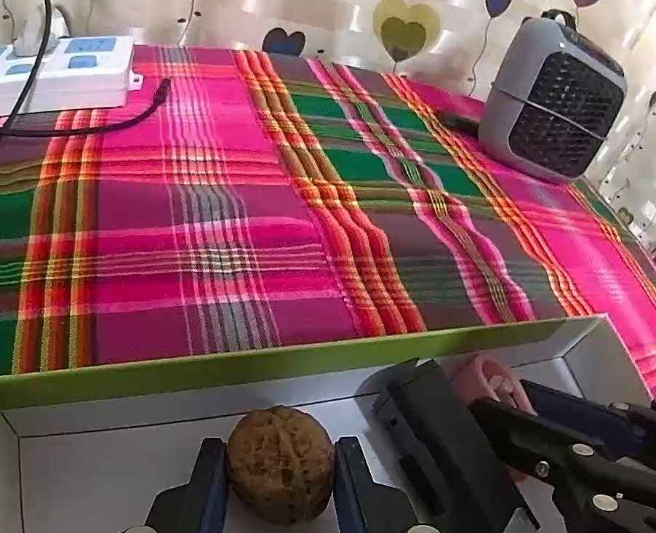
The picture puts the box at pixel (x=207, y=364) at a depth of 4.2 inches.
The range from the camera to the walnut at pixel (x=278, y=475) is 3.8 inches.
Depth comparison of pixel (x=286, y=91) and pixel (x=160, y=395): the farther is pixel (x=286, y=91).
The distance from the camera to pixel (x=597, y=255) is 12.1 inches.
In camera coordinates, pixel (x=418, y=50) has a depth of 17.5 inches.
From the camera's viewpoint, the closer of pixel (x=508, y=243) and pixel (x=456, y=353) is pixel (x=456, y=353).
